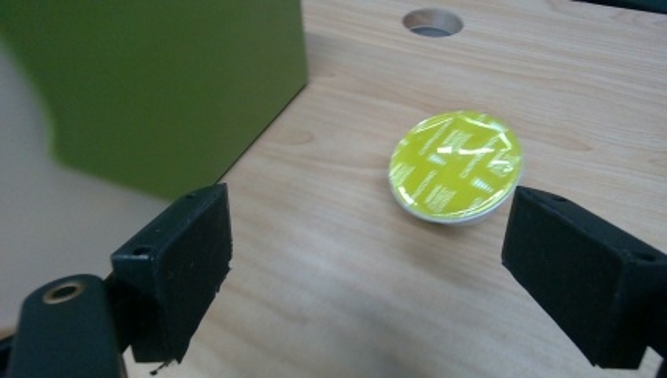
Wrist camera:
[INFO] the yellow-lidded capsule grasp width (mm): 59
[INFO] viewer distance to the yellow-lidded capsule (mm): 159
